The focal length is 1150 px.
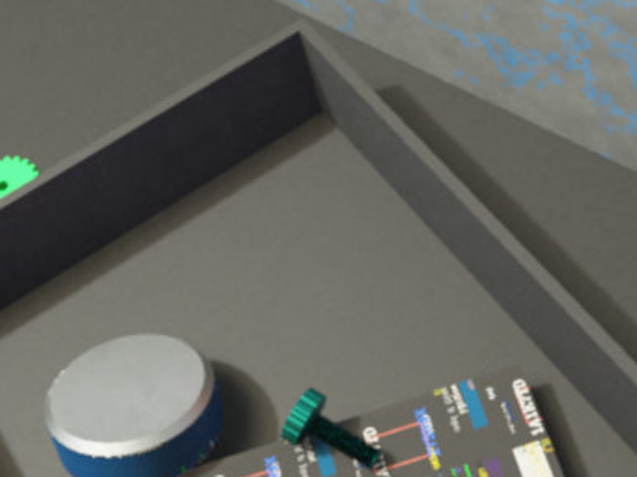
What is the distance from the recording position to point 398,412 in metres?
0.572

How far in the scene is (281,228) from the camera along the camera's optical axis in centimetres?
67.7

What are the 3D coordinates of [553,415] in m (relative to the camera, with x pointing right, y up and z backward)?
(0.120, -0.091, -0.579)

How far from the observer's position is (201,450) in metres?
0.574

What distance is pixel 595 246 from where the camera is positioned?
0.633m

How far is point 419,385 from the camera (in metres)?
0.604

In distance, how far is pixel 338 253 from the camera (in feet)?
2.166

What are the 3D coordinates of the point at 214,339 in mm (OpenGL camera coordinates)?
(-58, -56, -644)

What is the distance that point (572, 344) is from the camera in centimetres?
54.9

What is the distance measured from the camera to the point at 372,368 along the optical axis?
0.614 m
